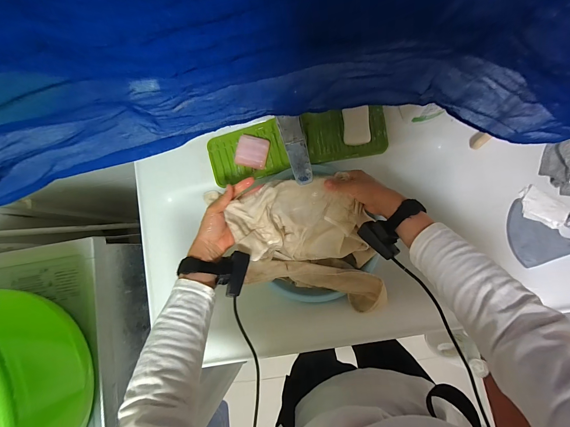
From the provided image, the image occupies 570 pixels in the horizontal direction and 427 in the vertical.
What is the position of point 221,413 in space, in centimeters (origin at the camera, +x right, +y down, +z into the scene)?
(-29.8, 94.1, 123.1)

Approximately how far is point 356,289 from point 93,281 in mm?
508

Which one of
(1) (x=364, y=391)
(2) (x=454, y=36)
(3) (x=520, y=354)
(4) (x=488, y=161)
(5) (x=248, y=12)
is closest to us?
(5) (x=248, y=12)

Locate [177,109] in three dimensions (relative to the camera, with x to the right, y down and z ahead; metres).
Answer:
(-0.089, -0.087, 0.217)

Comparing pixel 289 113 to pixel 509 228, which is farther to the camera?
pixel 509 228

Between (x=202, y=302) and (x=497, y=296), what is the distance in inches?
14.38

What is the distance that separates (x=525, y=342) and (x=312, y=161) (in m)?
0.419

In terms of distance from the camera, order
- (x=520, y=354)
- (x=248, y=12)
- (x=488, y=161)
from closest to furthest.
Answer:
(x=248, y=12) < (x=520, y=354) < (x=488, y=161)

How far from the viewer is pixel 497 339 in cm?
27.4

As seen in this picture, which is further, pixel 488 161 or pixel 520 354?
pixel 488 161

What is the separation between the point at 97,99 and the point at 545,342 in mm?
429

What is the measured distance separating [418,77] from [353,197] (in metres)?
0.246

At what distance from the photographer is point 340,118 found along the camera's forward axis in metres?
0.549

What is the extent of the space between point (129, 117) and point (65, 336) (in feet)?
1.380

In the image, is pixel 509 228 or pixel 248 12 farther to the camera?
pixel 509 228

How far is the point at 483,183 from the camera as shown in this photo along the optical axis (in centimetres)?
51.8

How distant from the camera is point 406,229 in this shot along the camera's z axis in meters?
0.395

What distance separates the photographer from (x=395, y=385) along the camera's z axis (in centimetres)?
45.9

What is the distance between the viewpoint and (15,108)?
18.4 cm

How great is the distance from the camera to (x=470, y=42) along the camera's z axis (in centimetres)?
20.2

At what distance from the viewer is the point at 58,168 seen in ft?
0.788

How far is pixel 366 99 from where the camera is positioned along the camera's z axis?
10.42 inches

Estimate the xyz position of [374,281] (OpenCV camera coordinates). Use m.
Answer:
(0.179, 0.136, 0.522)
